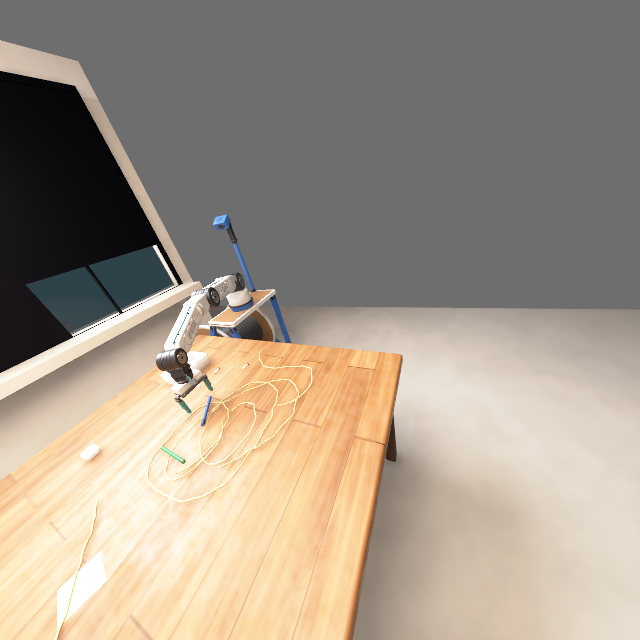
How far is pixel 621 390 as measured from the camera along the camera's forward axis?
55.76 inches

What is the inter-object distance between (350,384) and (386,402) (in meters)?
0.163

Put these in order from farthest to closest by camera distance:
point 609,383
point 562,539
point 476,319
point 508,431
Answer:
point 476,319, point 609,383, point 508,431, point 562,539

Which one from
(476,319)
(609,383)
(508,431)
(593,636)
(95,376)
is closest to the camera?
(593,636)

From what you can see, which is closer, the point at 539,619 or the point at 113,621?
the point at 113,621

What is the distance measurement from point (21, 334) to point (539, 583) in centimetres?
284.2

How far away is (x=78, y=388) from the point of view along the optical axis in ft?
5.329

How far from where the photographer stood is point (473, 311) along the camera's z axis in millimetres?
2432

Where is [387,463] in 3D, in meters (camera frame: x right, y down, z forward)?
(0.399, 0.848, 1.345)

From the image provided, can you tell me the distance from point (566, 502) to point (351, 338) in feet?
5.773

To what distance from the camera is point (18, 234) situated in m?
1.350

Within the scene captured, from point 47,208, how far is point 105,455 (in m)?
1.623

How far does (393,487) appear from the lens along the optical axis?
123.7 cm

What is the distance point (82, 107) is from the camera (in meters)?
1.566

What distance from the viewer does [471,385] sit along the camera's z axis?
1.672 metres

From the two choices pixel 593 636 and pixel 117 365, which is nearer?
pixel 593 636

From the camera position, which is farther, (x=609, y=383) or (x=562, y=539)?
(x=609, y=383)

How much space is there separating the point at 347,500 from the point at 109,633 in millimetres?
569

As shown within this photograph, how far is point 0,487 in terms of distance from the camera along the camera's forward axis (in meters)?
0.871

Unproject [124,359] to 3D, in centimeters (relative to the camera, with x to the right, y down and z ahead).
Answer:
(-159.8, 32.3, 186.2)

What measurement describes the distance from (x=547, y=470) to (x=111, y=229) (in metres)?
3.162

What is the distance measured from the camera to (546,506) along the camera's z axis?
1.049 metres

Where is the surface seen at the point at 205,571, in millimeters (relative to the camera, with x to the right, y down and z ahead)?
(-271, 595, 539)
